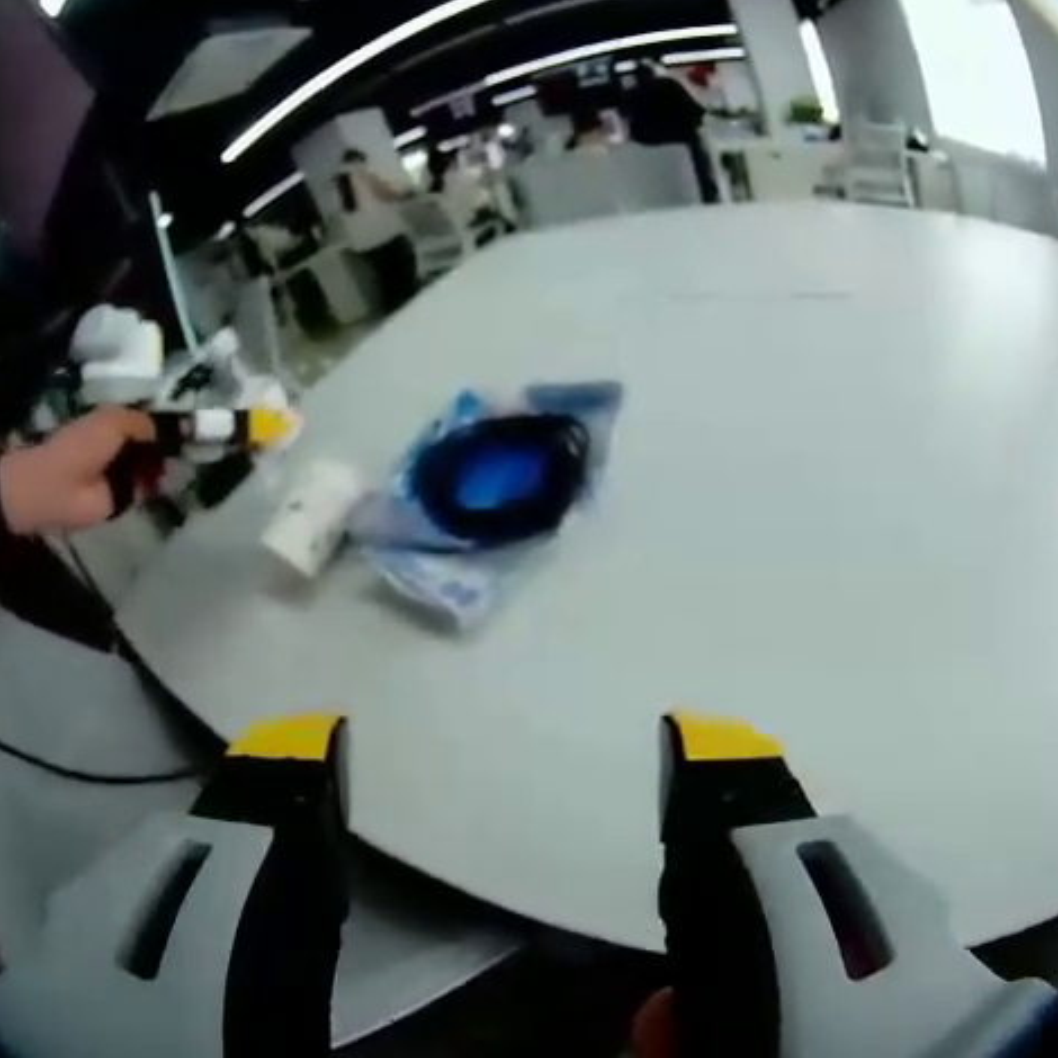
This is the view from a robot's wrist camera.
Please work out how wide the white cylinder is. Measure in centimeters. Roughly is fine. Answer in a sentence.
Answer:
I'd estimate 5 cm.
In this picture, how far from the camera is the white cylinder (centimeters)? Roughly is fine. Tell me briefly.
Answer:
Depth: 31 cm.
